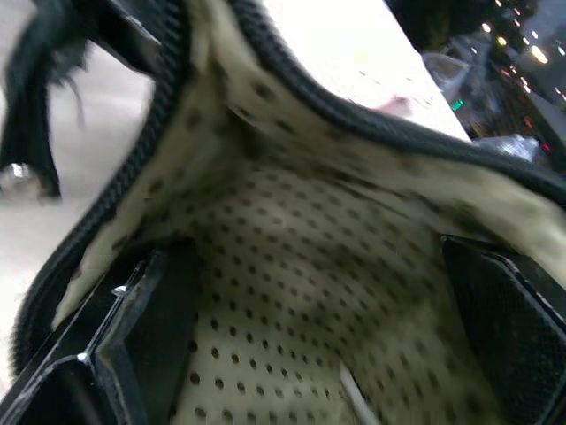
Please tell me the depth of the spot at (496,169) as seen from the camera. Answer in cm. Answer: 6.3
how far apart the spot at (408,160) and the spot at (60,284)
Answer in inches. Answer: 2.6
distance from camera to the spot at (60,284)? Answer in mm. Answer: 61
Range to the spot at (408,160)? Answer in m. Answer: 0.064
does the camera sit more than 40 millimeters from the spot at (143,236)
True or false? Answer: true
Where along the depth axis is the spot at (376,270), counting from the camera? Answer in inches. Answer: 4.9
